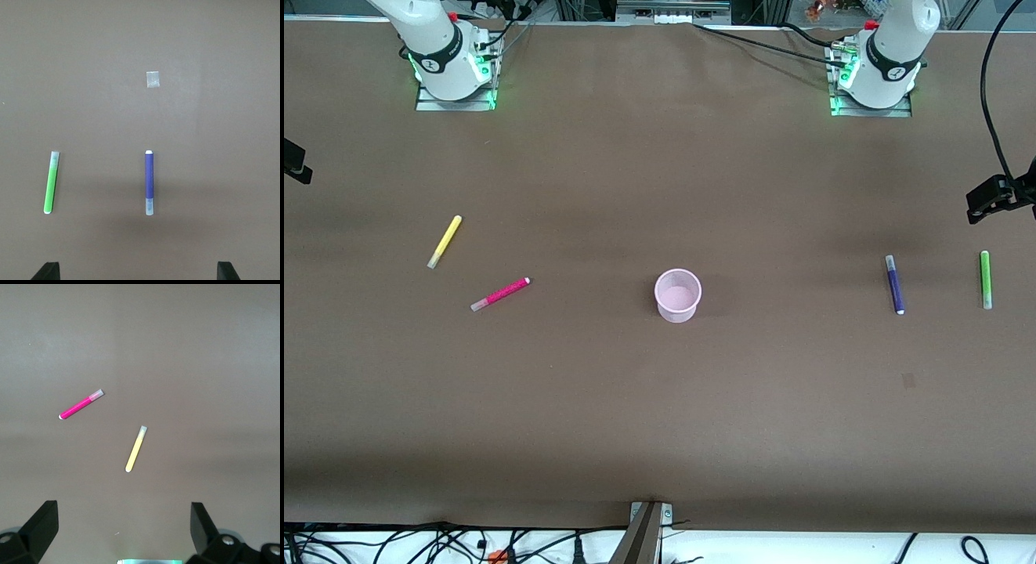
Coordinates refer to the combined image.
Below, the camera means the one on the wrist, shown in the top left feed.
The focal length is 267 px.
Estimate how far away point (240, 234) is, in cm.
55.2
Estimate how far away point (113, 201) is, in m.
0.553
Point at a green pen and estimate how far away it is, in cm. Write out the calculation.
Location: (52, 183)
Edge pixels: (47, 213), (55, 151)
Apparent size = √((55 − 47)² + (213 − 151)²) = 63 px
Physical size ≈ 13.3 cm
Distance = focal length × physical size / apparent size = 267 × 13.3 / 63 = 56.4 cm
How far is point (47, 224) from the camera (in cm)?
56.5
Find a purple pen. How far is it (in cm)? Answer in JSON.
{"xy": [149, 183], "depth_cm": 53.6}
